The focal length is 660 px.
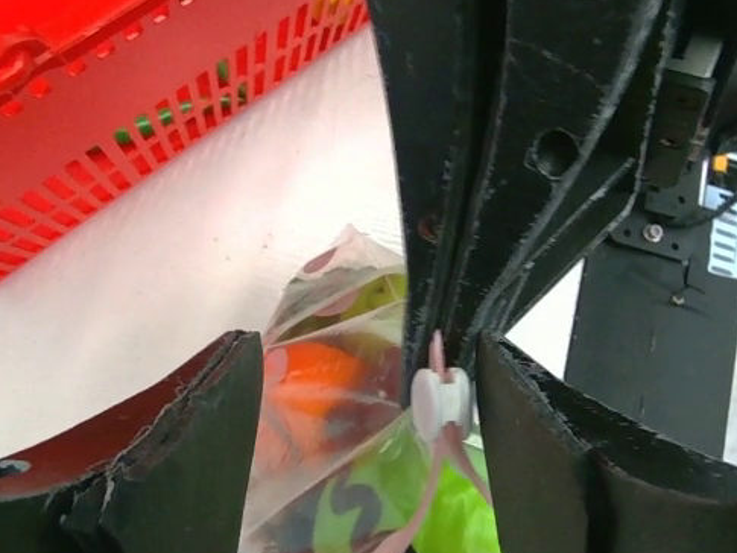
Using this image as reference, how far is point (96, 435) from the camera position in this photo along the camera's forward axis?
0.088 m

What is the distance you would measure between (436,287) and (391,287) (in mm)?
114

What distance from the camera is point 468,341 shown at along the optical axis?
0.493ft

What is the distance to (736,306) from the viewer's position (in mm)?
521

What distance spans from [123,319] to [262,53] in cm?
20.5

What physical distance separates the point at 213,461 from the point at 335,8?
0.405 meters

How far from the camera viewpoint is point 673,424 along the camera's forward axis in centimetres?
49.0

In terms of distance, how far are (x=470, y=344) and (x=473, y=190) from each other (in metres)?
0.037

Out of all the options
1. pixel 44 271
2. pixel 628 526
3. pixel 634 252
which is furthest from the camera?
pixel 634 252

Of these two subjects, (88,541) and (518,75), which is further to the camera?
(518,75)

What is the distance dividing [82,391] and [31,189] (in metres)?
0.150

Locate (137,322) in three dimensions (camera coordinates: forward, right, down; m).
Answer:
(0.466, -0.161, 0.033)

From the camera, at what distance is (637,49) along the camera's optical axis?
10.2 centimetres

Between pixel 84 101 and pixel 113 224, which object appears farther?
pixel 113 224

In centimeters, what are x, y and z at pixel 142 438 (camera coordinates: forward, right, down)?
(8.6, -2.9, 2.1)

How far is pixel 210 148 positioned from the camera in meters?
0.500

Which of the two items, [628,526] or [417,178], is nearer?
[628,526]

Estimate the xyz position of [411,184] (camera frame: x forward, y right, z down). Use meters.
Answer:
(0.139, 0.009, -0.019)

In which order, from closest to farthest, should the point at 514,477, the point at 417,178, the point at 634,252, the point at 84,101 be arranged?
1. the point at 514,477
2. the point at 417,178
3. the point at 84,101
4. the point at 634,252

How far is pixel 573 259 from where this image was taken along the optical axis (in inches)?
6.79

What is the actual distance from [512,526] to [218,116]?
41.3 cm

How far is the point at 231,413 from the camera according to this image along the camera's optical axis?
12.1cm

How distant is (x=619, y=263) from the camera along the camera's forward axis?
1.692 ft
